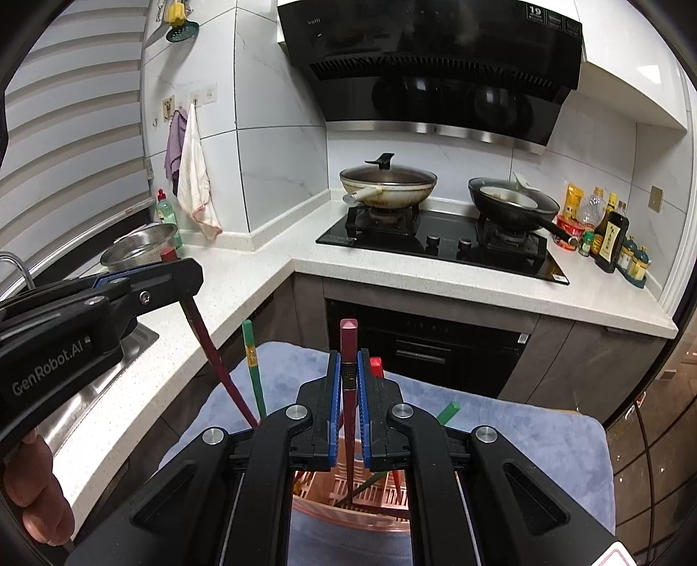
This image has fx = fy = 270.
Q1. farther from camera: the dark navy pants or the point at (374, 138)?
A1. The camera can't see the dark navy pants from here.

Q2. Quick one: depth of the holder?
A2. Roughly 16.9 centimetres from the viewpoint.

